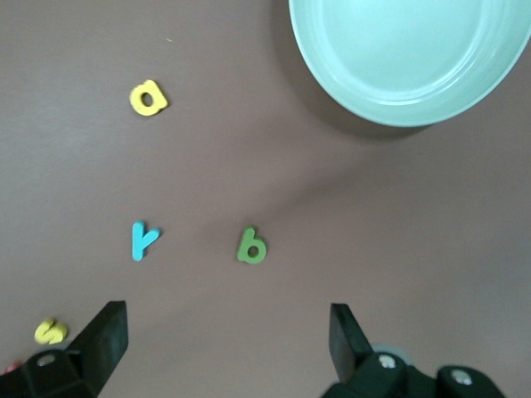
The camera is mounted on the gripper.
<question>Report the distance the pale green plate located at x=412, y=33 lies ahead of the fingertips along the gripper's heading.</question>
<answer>Estimated 13.8 cm.</answer>
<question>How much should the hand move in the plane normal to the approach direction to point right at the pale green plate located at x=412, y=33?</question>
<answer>Approximately 14.3 cm to the right and 17.1 cm up.</answer>
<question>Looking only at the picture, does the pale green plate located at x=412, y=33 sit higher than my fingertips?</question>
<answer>Yes.</answer>
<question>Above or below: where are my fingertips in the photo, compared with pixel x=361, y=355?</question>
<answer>In the photo, the fingertips are above pixel x=361, y=355.</answer>
